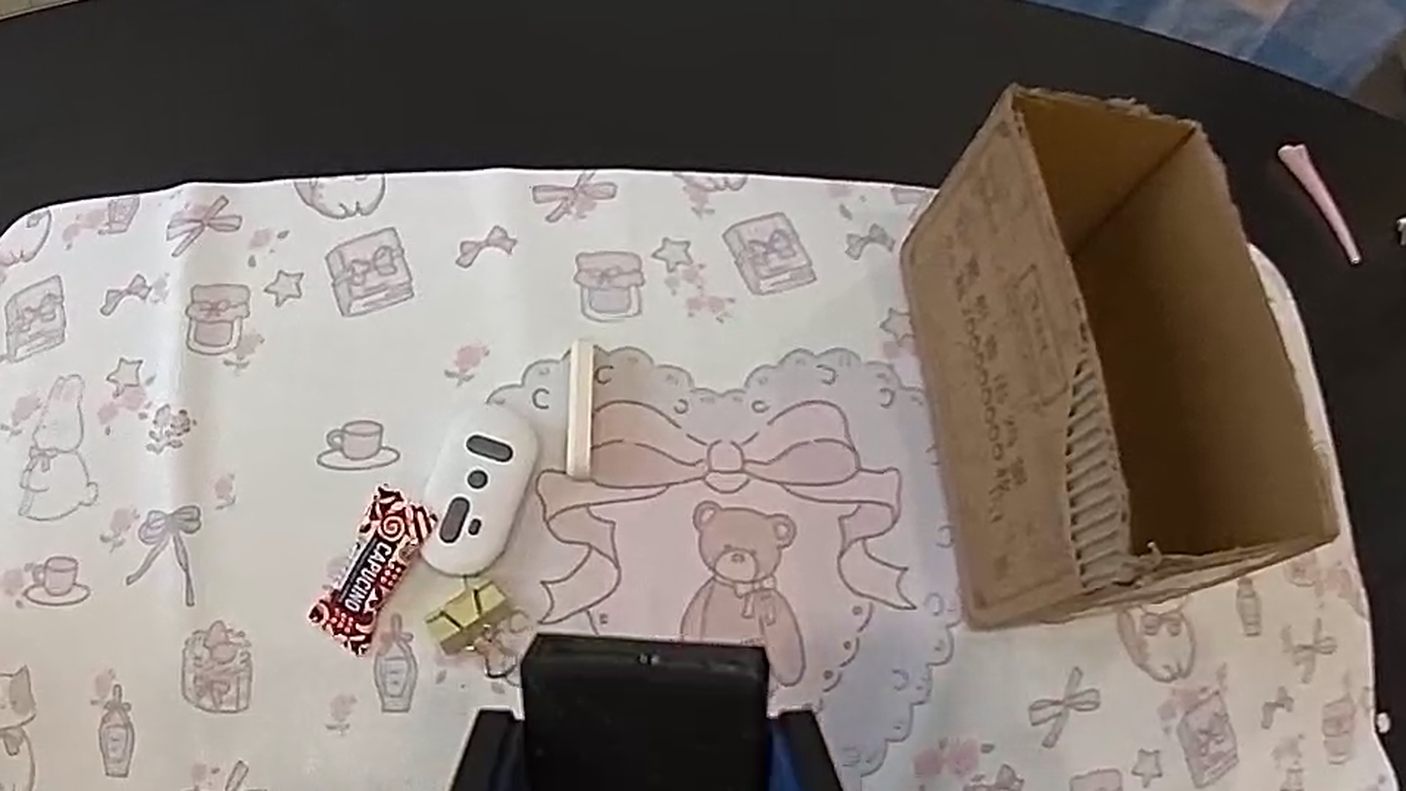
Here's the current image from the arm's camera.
Longest side of the white remote at [481, 475] — how long?
A) 73 millimeters
B) 33 millimeters
C) 49 millimeters
D) 108 millimeters
Answer: A) 73 millimeters
Can you tell how far the cardboard box at [1168, 449] is from the camera?
A) 1534 millimeters
B) 367 millimeters
C) 3137 millimeters
D) 750 millimeters
Answer: B) 367 millimeters
How long would a straight line from the cardboard box at [1168, 449] to the white remote at [481, 475] be?
A) 666 millimeters
B) 141 millimeters
C) 307 millimeters
Answer: C) 307 millimeters
What would you say the width of the white remote at [481, 475] is?
A) 83 millimeters
B) 39 millimeters
Answer: B) 39 millimeters
